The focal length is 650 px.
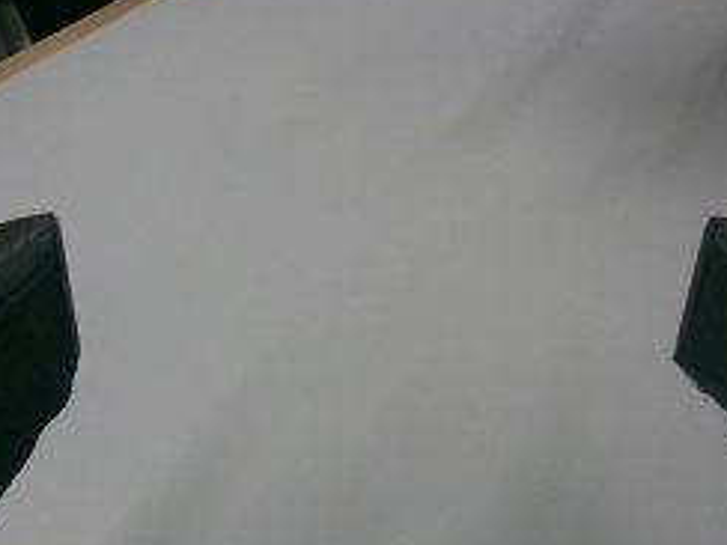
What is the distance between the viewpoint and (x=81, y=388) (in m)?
0.213

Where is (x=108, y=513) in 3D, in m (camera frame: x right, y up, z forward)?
(-0.071, -0.067, 0.177)

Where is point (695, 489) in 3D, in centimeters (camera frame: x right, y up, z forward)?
(8.1, -5.3, 16.3)

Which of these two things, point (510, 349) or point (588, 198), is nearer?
point (510, 349)

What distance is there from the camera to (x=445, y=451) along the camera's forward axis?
0.180 metres

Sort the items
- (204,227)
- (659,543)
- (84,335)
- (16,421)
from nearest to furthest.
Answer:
1. (16,421)
2. (659,543)
3. (84,335)
4. (204,227)

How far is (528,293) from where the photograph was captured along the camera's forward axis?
0.725ft

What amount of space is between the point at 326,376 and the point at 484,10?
30.2cm

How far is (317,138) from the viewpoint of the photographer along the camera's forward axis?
1.048ft

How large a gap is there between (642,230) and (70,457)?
20.7cm

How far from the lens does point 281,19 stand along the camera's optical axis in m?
0.453

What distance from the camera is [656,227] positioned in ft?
0.779

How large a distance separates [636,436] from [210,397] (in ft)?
0.409

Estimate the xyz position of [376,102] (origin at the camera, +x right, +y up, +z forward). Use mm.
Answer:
(7, 89, 340)

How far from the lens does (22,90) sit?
42.2cm

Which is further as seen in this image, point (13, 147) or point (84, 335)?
point (13, 147)

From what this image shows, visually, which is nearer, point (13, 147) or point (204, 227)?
point (204, 227)

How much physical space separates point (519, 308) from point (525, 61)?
0.187m

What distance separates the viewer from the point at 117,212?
293 mm

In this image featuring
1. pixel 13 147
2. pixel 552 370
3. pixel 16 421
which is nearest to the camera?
pixel 16 421

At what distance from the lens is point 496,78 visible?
0.340 meters

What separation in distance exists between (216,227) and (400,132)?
102mm

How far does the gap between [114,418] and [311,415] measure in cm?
6.4
